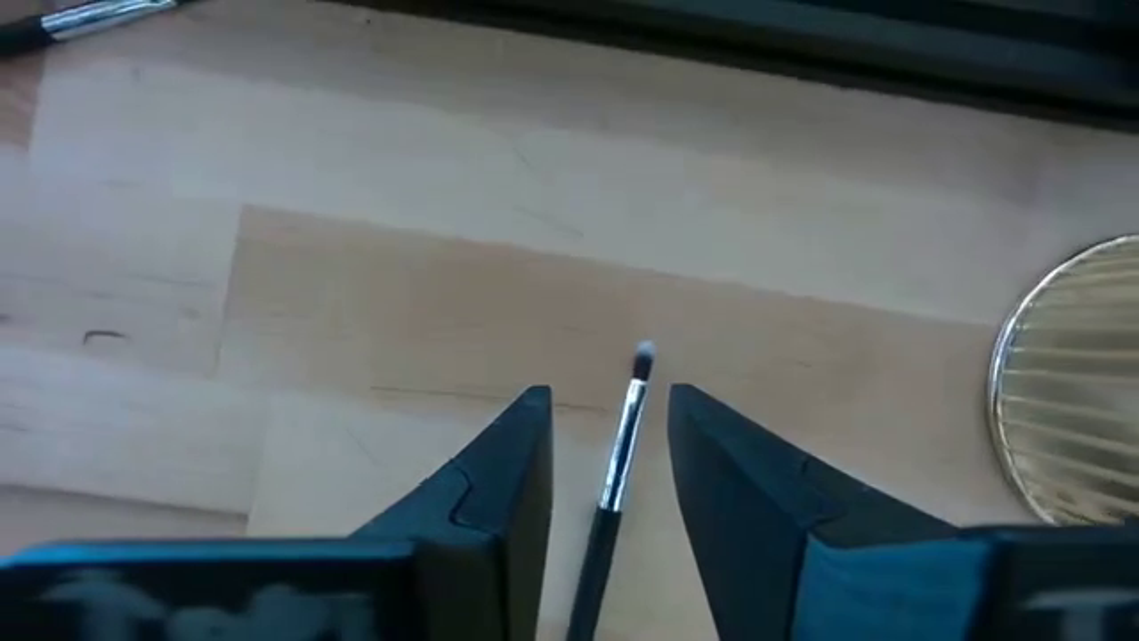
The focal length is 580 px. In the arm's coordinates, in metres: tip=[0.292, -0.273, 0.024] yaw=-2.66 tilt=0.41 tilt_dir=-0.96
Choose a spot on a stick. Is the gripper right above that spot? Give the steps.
Stick: pixel (625, 437)
Going straight down, the gripper lands at: (618, 401)
Offset right in the image ≈ 0.001 m
Offset up in the image ≈ -0.009 m
Image right, in the arm's axes = (cos(yaw), sin(yaw)) = (cos(-2.66), sin(-2.66)) = (-0.886, -0.463)
Image up, in the arm's axes = (-sin(yaw), cos(yaw)) = (0.463, -0.886)
Move = offset right · image right + offset up · image up = 0.001 · (-0.886, -0.463) + (-0.009) · (0.463, -0.886) = (-0.005, 0.008) m
New position = tip + move = (0.292, -0.273) + (-0.005, 0.008) = (0.287, -0.265) m
Length of the move = √((-0.005)² + 0.008²) = 0.009 m
Lined up (within 0.02 m)? 0.009 < 0.02, so yes
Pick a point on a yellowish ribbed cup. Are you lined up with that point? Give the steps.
Yellowish ribbed cup: pixel (1066, 383)
Going straight down, the gripper lands at: (618, 401)
Offset right in the image ≈ 0.096 m
Offset up in the image ≈ 0.004 m
Image right, in the arm's axes = (cos(yaw), sin(yaw)) = (cos(-2.66), sin(-2.66)) = (-0.886, -0.463)
Image up, in the arm's axes = (-sin(yaw), cos(yaw)) = (0.463, -0.886)
Move = offset right · image right + offset up · image up = 0.096 · (-0.886, -0.463) + 0.004 · (0.463, -0.886) = (-0.083, -0.048) m
New position = tip + move = (0.292, -0.273) + (-0.083, -0.048) = (0.209, -0.321) m
Length of the move = √((-0.083)² + (-0.048)²) = 0.096 m
Lined up (within 0.02 m)? 0.096 ≥ 0.02, so no
